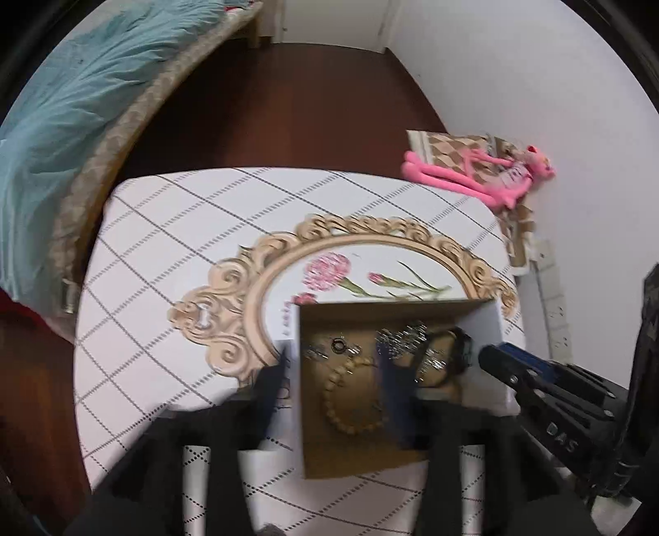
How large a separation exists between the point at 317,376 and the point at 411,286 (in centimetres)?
13.5

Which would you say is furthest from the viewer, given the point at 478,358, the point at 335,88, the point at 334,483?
the point at 335,88

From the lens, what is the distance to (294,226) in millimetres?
264

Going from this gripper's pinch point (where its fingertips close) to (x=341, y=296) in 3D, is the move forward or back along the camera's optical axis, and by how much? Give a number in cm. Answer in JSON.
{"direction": "forward", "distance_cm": 11.5}

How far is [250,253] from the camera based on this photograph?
0.808 ft

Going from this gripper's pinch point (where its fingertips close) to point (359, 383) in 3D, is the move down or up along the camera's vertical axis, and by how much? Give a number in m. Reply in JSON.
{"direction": "down", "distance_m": 0.060}

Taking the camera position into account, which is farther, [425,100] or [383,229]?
[425,100]

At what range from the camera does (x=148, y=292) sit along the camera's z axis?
213mm

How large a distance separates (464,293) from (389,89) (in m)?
1.535

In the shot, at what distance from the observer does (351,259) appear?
0.856ft

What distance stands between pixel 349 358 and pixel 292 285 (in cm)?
8.7

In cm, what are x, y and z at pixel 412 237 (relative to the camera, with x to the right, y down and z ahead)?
(9.4, -5.0, 28.3)

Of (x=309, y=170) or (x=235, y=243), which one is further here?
(x=309, y=170)

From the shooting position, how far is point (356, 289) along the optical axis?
251mm

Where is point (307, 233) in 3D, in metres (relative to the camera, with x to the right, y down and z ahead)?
(-0.026, -0.049, 0.263)

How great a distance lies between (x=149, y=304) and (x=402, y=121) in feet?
4.390

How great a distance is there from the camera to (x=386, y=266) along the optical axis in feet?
0.870

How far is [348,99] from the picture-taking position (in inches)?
42.54

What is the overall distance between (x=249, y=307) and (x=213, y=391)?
8.8 centimetres

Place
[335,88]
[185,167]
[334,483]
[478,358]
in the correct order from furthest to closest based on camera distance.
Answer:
1. [335,88]
2. [185,167]
3. [334,483]
4. [478,358]

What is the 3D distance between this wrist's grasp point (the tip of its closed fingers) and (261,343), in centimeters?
11.1

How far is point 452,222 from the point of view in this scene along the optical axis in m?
0.303

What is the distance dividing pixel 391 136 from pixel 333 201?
97.2 centimetres

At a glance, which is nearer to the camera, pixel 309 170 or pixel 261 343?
pixel 261 343

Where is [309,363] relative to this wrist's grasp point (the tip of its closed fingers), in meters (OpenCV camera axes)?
(-0.020, 0.039, 0.087)

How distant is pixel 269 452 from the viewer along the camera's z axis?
18.5cm

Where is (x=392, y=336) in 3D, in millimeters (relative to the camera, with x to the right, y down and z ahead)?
(58, 54, 234)
